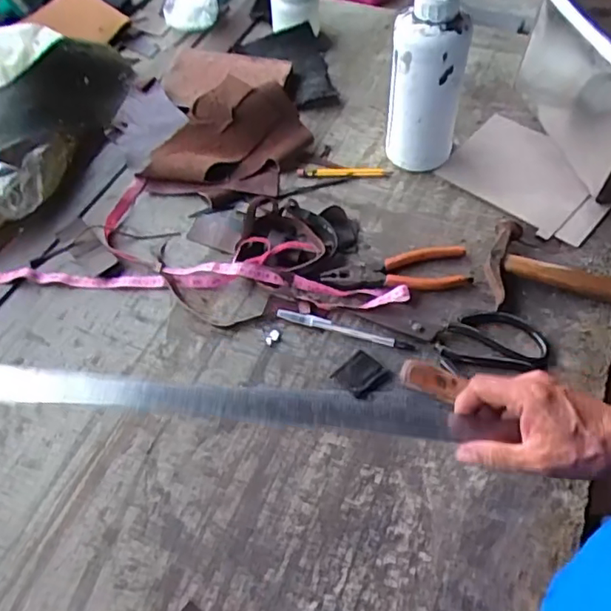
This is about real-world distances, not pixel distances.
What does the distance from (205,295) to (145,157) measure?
0.263 metres

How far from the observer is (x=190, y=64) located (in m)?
0.910

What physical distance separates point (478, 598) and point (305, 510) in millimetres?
161

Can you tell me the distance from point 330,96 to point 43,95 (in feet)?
1.338

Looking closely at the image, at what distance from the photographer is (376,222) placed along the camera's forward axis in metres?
0.734

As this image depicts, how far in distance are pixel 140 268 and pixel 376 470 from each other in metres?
0.369

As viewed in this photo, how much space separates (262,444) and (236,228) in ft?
0.946

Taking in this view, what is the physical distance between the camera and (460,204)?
0.748m

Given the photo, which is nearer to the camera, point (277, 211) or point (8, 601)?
point (8, 601)

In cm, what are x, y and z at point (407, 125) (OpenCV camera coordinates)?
(12.6, -22.3, 72.1)

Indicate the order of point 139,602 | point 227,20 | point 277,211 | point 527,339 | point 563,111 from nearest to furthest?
point 139,602
point 527,339
point 277,211
point 563,111
point 227,20

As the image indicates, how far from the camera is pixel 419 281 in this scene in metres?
0.663

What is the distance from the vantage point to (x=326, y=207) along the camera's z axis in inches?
29.23

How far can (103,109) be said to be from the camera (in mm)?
868

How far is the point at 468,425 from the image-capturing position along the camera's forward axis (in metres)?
0.474

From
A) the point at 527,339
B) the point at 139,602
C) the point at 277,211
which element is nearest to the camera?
the point at 139,602

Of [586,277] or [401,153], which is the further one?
[401,153]

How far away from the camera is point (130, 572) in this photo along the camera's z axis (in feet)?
1.667

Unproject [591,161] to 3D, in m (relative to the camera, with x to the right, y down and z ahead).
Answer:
(0.365, -0.184, 0.742)

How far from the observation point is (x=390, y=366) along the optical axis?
2.043 ft

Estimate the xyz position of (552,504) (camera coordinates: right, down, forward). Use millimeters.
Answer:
(222, 179, 523)

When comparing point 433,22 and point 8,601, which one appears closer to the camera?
point 8,601

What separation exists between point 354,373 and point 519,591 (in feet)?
0.799
